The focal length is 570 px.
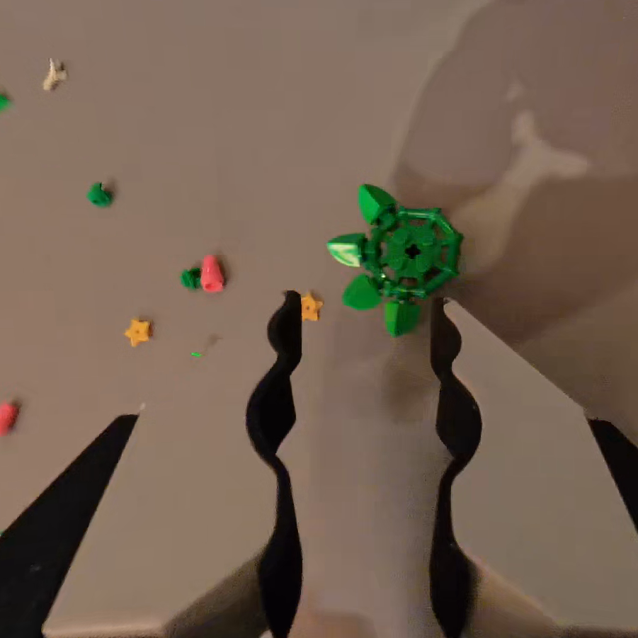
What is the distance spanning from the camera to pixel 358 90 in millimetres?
212

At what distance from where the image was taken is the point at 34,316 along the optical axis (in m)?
0.237

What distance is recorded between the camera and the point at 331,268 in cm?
19.9

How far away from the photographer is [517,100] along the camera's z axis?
0.625ft

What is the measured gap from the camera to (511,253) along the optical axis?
17.9 centimetres

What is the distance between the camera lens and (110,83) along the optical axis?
0.823ft

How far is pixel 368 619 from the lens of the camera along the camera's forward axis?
0.167 m

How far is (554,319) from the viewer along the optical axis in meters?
0.170

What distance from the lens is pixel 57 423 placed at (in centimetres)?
22.2
